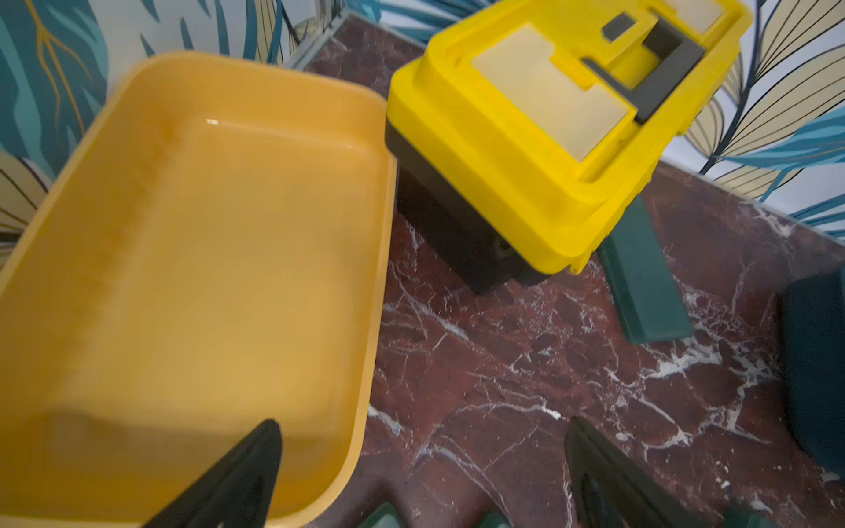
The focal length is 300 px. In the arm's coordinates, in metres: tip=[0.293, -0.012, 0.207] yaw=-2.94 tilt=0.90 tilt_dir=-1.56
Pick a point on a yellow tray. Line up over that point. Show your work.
Yellow tray: at (192, 277)
Where the gripper would land: (372, 408)
Offset right in the picture ≈ -0.174 m
Offset up in the picture ≈ 0.106 m
Picture right, in the arm's axes = (cos(yaw), sin(yaw)) = (cos(-2.94), sin(-2.94)) = (-0.980, -0.200)
Picture up, in the arm's axes = (-sin(yaw), cos(yaw)) = (0.200, -0.980)
Move = offset right × picture right + offset up × picture up = -0.174 × (-0.980, -0.200) + 0.106 × (0.200, -0.980) = (0.192, -0.069) m
New position = tip + move = (0.293, -0.012) + (0.192, -0.069) = (0.485, -0.081) m
Length of the move = √(0.192² + (-0.069)²) = 0.204 m
Lined up before moving (within 0.02 m)? 0.204 ≥ 0.02, so no
